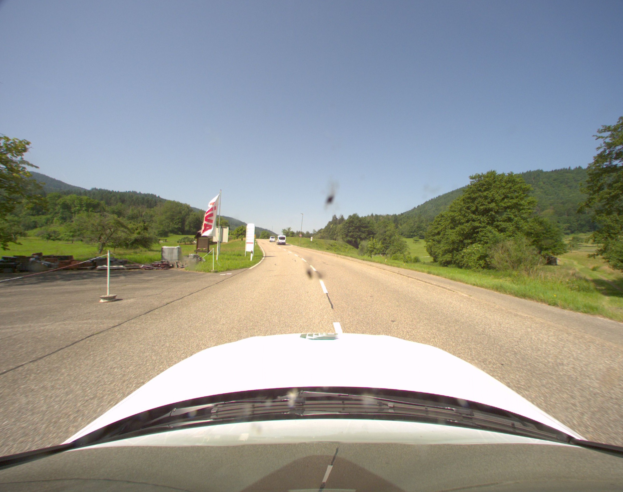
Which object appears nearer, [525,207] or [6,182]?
[6,182]

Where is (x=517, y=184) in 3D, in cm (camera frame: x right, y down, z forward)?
(3672, -1075, 4252)

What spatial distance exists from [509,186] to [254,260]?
4855 centimetres

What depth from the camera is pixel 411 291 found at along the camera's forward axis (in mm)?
7360

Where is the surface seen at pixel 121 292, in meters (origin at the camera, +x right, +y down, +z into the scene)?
(-6.29, 1.51, 7.54)

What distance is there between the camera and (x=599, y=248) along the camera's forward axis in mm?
23775

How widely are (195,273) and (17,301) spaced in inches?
246

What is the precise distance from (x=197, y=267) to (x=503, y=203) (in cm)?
5085

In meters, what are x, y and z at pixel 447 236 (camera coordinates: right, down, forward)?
(33.50, -2.19, 59.45)

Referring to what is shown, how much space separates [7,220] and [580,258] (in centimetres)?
11420

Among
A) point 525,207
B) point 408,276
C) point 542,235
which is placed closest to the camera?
point 408,276

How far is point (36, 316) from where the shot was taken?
194 inches

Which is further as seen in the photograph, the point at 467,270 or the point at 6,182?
the point at 467,270

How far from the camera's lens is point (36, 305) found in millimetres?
5753

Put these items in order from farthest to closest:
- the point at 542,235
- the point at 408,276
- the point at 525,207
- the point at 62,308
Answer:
the point at 542,235 → the point at 525,207 → the point at 408,276 → the point at 62,308

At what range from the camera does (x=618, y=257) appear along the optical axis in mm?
19757

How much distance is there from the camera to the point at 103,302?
615 centimetres

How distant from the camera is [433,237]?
6249 cm

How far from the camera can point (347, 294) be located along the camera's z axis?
726 centimetres

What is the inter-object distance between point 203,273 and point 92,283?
429 centimetres

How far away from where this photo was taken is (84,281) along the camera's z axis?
945 centimetres

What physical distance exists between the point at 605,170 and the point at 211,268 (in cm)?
3685

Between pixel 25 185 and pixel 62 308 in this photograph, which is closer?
pixel 62 308
